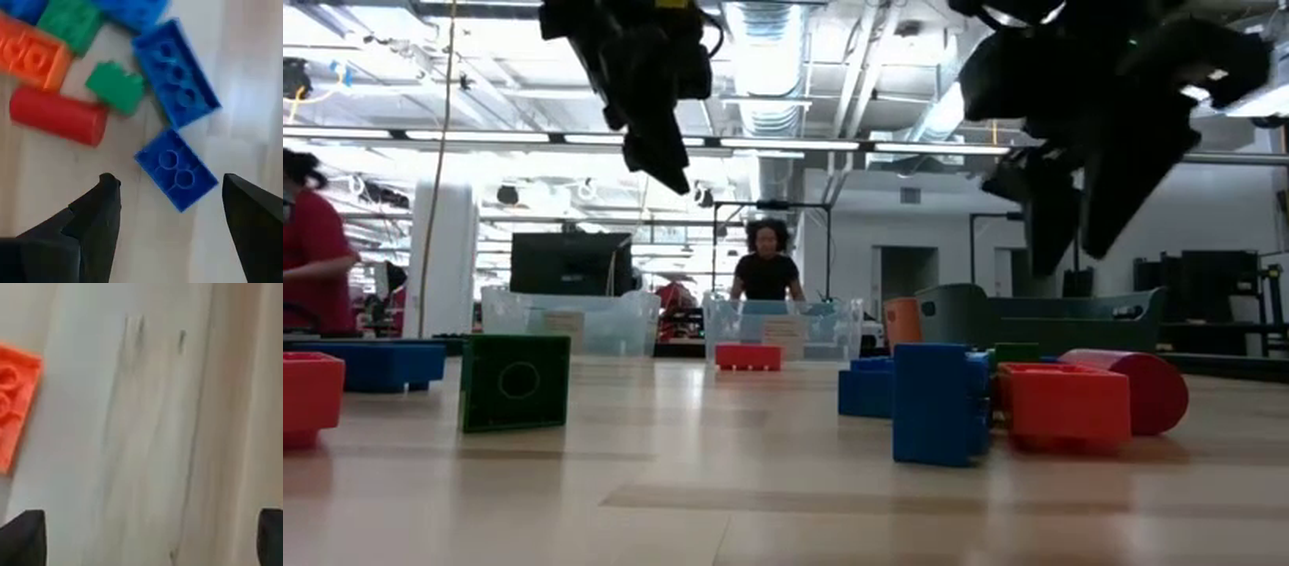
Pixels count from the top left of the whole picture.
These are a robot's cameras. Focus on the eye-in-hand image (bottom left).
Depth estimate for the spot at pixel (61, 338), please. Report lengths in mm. ~299 mm.
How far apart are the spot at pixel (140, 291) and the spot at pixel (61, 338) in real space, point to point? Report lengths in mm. ~60 mm.
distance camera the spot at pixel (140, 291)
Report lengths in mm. ~320 mm.
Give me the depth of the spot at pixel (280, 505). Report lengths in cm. ~31.1 cm.
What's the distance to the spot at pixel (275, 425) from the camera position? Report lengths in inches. ~12.7 in.
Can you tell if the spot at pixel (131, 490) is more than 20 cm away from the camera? Yep.
